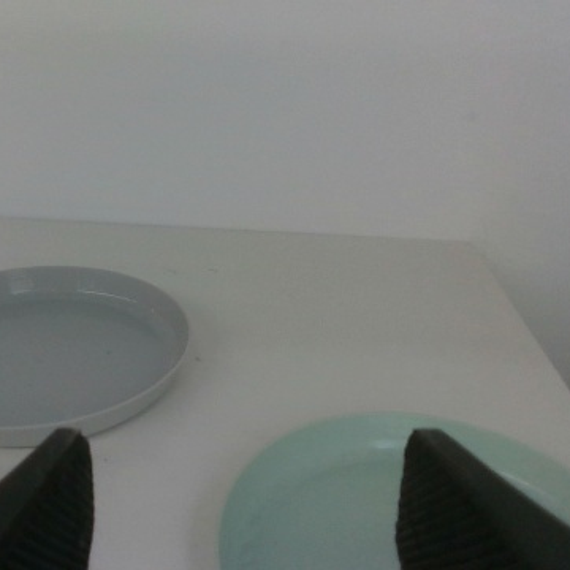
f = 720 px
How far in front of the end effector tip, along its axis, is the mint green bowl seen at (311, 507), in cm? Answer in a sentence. The forward offset of the mint green bowl seen at (311, 507) from the gripper's fingertips along the gripper's axis is 18.2 cm.
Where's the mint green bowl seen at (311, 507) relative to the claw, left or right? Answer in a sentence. The mint green bowl seen at (311, 507) is positioned to the gripper's right.
